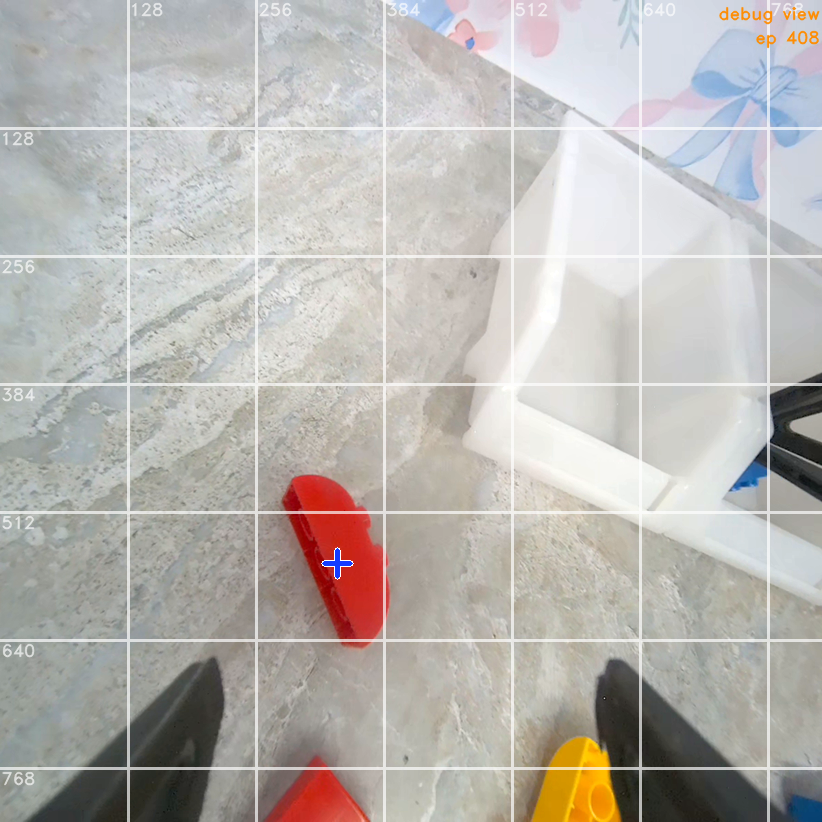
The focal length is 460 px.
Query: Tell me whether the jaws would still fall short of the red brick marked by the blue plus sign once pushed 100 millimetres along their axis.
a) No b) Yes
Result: a)
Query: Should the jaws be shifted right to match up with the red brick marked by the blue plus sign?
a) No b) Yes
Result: a)
